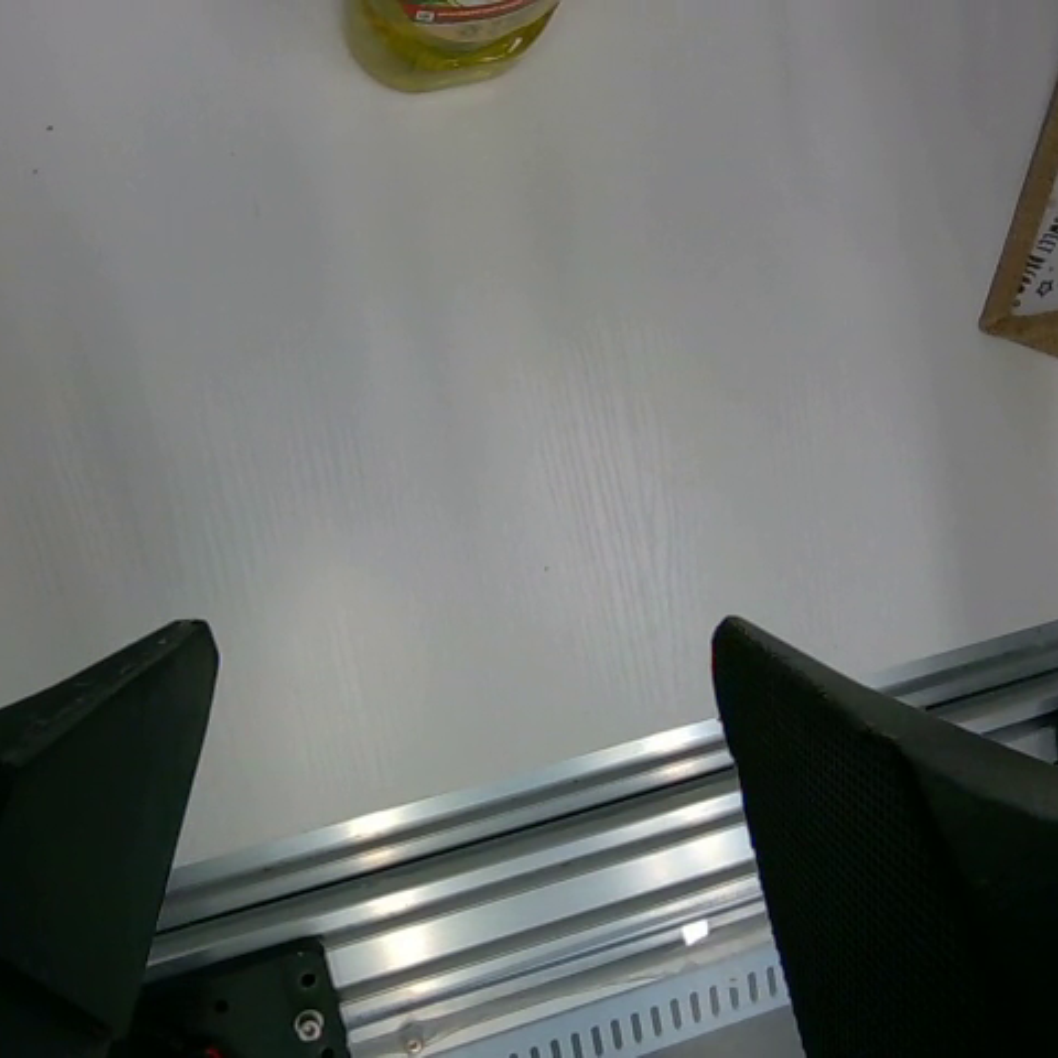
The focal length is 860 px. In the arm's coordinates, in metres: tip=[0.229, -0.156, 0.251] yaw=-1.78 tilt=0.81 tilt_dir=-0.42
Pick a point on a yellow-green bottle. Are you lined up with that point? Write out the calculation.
Yellow-green bottle: pixel (422, 45)
Spot straight below the gripper: (347, 529)
Offset right in the image ≈ 0.027 m
Offset up in the image ≈ 0.187 m
Image right, in the arm's axes = (cos(yaw), sin(yaw)) = (cos(-1.78), sin(-1.78)) = (-0.208, -0.978)
Image up, in the arm's axes = (-sin(yaw), cos(yaw)) = (0.978, -0.208)
Move = offset right * image right + offset up * image up = 0.027 * (-0.208, -0.978) + 0.187 * (0.978, -0.208) = (0.177, -0.065) m
New position = tip + move = (0.229, -0.156) + (0.177, -0.065) = (0.406, -0.221) m
Length of the move = sqrt(0.177^2 + (-0.065)^2) = 0.189 m
Lined up (within 0.02 m)? 0.189 >= 0.02, so no
